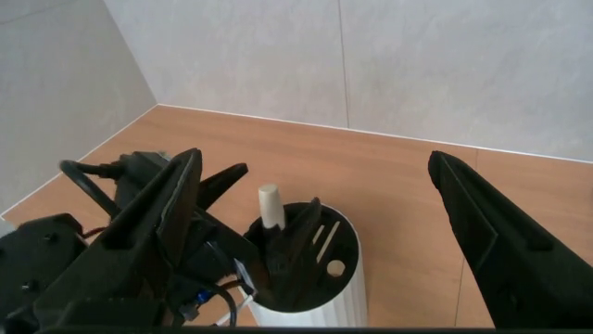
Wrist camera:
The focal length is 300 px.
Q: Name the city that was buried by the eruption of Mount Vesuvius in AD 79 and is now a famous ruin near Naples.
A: The city was Pompeii.
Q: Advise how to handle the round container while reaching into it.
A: Steady it gently so it doesn't tip
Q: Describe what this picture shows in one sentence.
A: A black robot gripper reaches over a round container with a few pale pieces in it on a brown surface, with another gripper's dark fingers at the edges of the view.
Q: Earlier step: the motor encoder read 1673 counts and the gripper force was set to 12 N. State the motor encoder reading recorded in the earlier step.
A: 1673 counts
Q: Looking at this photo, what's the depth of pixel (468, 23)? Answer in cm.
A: 54.9 cm
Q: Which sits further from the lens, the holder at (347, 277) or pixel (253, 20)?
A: Pixel (253, 20)
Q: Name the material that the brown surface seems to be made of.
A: Wood or wood-effect laminate
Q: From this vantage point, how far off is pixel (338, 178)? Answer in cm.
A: 69.7 cm
